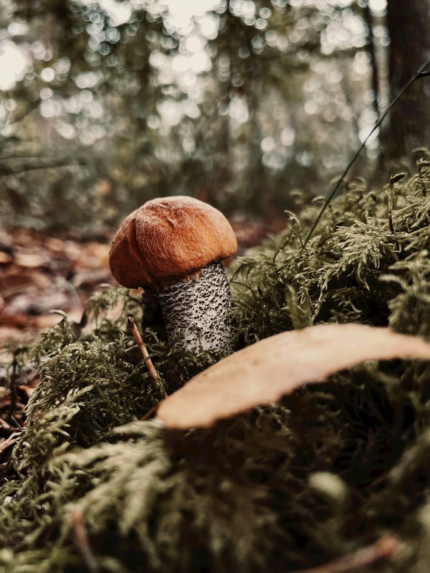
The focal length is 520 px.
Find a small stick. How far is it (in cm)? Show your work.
Pixel: (144, 352)
Endpoints: (129, 316), (164, 396)
Apparent size = sqrt((164 - 129)**2 + (396 - 316)**2) = 87 px
Real size ~ 4.2 cm
Distance = focal length * real size / apparent size = 520 * 4.2 / 87 = 25.1 cm
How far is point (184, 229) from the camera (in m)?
0.25
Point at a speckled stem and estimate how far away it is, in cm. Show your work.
Pixel: (199, 311)
Endpoints: (201, 271), (202, 349)
Apparent size = sqrt((202 - 201)**2 + (349 - 271)**2) = 78 px
Real size ~ 4.1 cm
Distance = focal length * real size / apparent size = 520 * 4.1 / 78 = 27.3 cm
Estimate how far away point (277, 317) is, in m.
0.26
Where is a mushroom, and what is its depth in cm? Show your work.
Pixel: (180, 268)
Endpoints: (149, 201), (226, 352)
Apparent size = sqrt((226 - 149)**2 + (352 - 201)**2) = 169 px
Real size ~ 8.5 cm
Distance = focal length * real size / apparent size = 520 * 8.5 / 169 = 26.2 cm
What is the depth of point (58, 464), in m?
0.20
